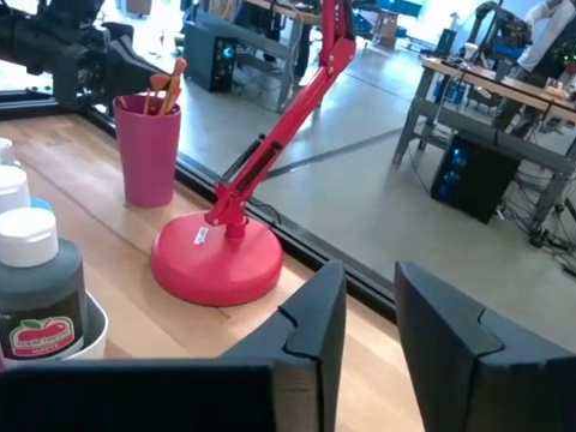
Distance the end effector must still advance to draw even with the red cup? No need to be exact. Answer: 0.37 m
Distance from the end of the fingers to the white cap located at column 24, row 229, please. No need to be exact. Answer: 0.20 m
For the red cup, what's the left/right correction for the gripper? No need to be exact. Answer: 0.24 m left
